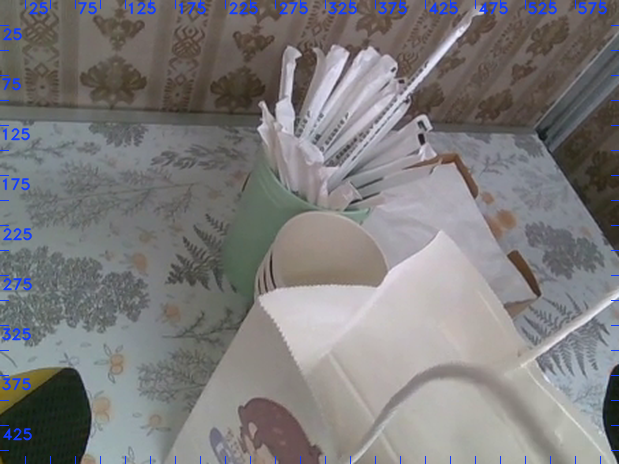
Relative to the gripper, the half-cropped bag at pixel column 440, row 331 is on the right.
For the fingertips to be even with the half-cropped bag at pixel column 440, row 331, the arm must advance 0.127 m.
